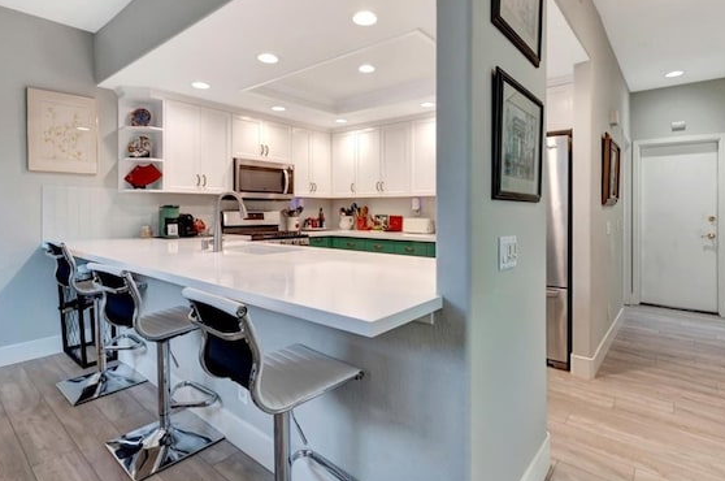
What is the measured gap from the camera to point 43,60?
340 centimetres

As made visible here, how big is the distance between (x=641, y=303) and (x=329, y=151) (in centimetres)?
456

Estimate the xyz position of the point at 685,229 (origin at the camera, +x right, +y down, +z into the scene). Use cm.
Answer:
(398, -14, 498)

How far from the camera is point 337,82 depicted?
153 inches

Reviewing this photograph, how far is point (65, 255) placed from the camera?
2798 mm

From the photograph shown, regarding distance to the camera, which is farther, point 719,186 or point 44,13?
point 719,186

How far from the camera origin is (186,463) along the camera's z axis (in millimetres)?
2002

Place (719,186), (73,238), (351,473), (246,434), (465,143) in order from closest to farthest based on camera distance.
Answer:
(465,143), (351,473), (246,434), (73,238), (719,186)

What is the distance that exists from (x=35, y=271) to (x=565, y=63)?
176 inches

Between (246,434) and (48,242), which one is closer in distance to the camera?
(246,434)

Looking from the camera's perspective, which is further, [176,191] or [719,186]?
[719,186]

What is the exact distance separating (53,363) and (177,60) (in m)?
2.57

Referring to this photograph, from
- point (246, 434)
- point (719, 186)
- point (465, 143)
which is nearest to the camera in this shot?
point (465, 143)

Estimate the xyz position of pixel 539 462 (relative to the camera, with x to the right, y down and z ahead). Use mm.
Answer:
(806, 1006, 1844)

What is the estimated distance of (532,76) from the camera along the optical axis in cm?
170

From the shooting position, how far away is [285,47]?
2732 millimetres

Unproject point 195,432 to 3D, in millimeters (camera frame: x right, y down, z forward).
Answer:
(-919, 1057, 2265)

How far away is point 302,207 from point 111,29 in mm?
2674

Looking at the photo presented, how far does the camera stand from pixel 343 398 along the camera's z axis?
1610mm

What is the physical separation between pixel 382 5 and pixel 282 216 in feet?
10.8

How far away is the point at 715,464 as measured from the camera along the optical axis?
1.97 m

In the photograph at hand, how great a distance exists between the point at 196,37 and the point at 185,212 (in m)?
2.10

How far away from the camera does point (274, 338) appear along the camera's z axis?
1.93 metres
